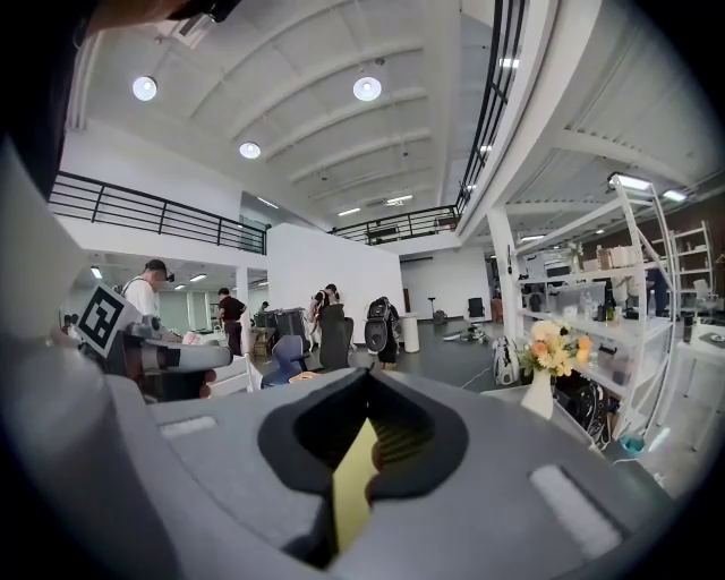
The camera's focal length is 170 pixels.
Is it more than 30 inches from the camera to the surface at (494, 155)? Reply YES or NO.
YES
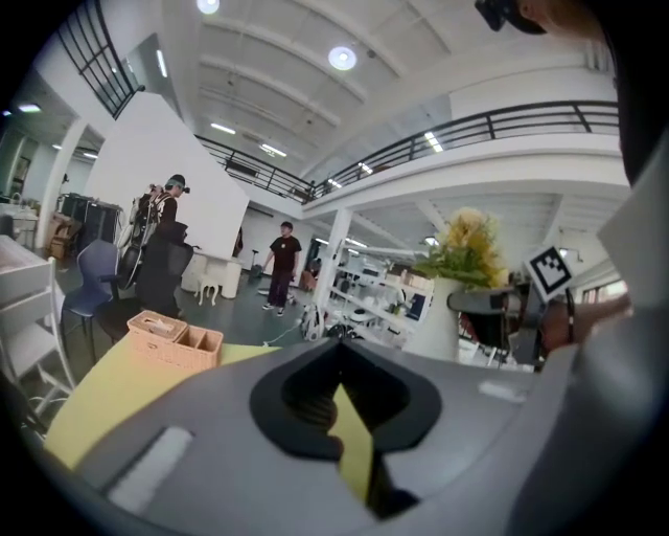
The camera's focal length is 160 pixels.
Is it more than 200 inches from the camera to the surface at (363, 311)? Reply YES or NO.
NO
